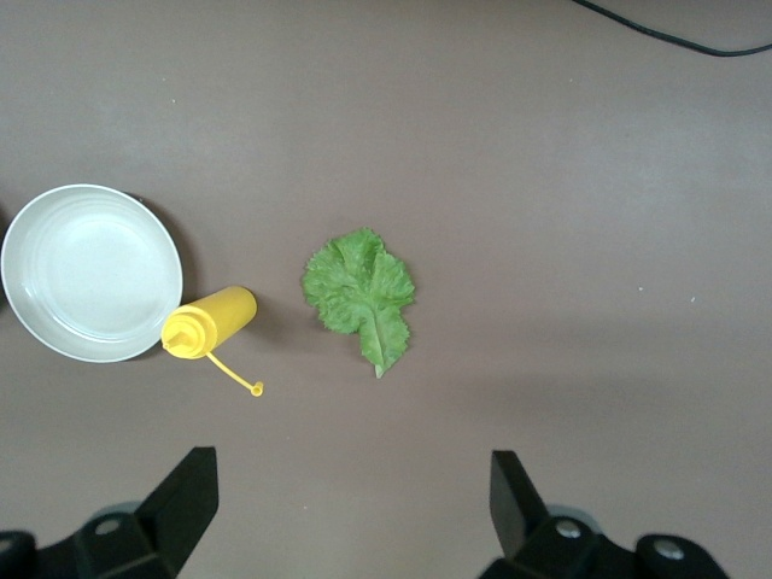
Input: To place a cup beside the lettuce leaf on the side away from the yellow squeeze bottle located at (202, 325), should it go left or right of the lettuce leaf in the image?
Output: right
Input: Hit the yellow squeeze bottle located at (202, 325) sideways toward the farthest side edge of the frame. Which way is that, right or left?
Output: right
